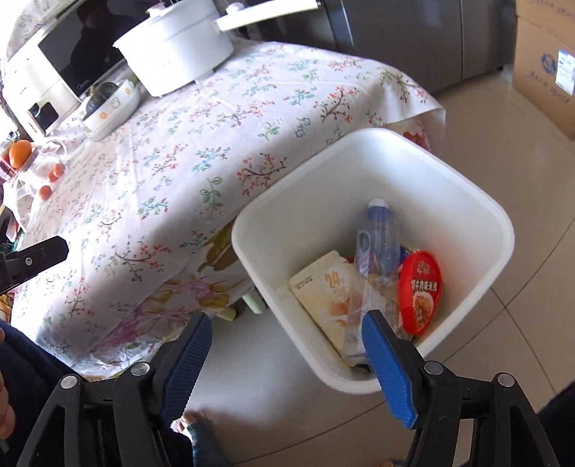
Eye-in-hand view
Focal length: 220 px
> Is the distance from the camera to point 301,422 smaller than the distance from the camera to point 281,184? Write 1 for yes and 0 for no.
0
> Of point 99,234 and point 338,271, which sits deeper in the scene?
Point 338,271
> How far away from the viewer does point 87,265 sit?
22.7 cm
